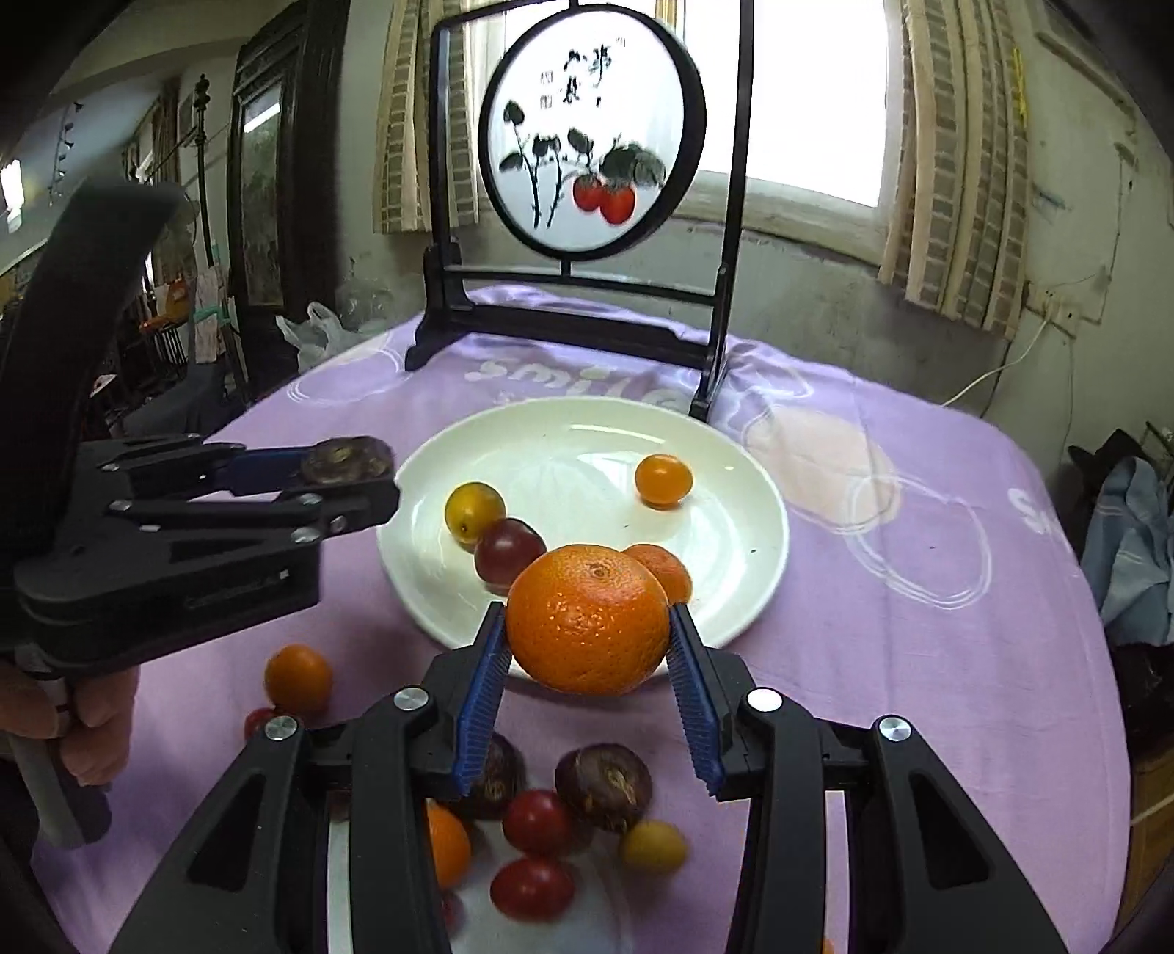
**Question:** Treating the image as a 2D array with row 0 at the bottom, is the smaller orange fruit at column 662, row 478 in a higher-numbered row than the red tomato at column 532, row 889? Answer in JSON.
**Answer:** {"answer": "yes"}

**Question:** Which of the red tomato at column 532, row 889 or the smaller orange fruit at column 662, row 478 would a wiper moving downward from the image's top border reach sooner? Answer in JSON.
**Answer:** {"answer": "the smaller orange fruit"}

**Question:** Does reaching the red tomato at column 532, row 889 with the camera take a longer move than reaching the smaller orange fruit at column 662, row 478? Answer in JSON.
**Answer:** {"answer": "no"}

